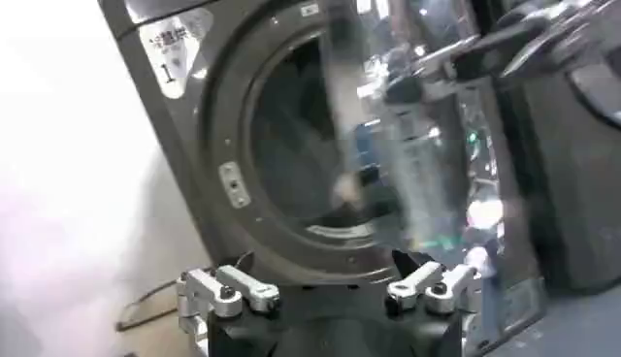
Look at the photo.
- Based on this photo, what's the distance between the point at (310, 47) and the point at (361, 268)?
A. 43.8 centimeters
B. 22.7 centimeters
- A. 43.8 centimeters
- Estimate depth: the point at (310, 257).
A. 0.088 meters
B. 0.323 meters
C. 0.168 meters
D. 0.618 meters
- D. 0.618 meters
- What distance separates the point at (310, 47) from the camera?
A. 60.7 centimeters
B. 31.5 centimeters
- A. 60.7 centimeters
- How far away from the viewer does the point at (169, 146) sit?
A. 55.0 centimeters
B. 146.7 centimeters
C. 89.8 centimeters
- A. 55.0 centimeters
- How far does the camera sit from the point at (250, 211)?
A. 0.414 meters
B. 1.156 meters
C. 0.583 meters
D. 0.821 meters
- C. 0.583 meters
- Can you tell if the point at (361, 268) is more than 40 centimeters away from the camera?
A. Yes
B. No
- A. Yes
